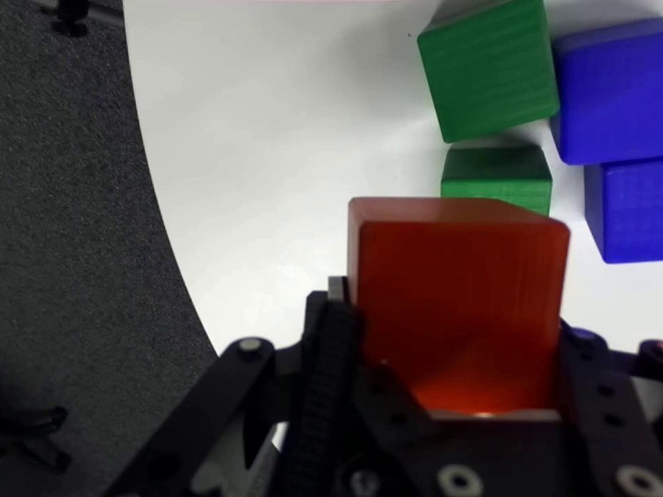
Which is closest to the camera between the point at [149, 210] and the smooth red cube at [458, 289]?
The smooth red cube at [458, 289] is nearer.

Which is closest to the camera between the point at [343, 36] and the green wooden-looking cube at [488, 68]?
The green wooden-looking cube at [488, 68] is nearer.

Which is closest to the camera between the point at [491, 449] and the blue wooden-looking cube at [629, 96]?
The point at [491, 449] is nearer.

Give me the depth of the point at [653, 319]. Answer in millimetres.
It's about 287 mm away.

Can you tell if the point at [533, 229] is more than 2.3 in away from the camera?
Yes.

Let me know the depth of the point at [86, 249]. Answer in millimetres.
Around 1453 mm.

